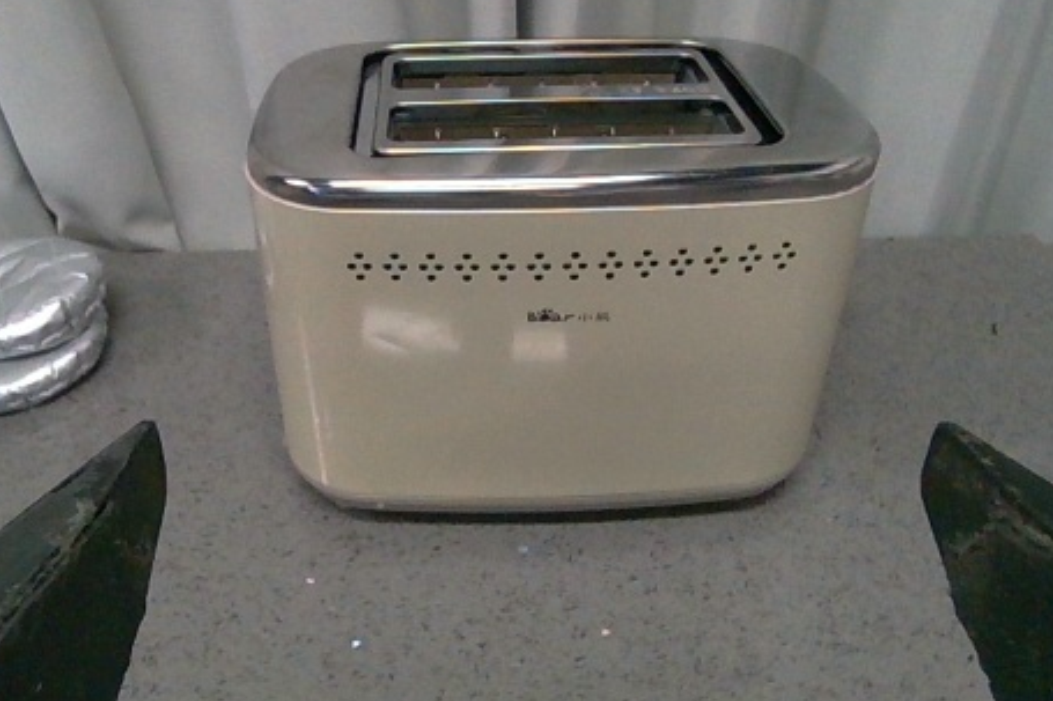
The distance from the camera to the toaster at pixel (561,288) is 35.1 cm.
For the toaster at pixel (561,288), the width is 23.4 cm.
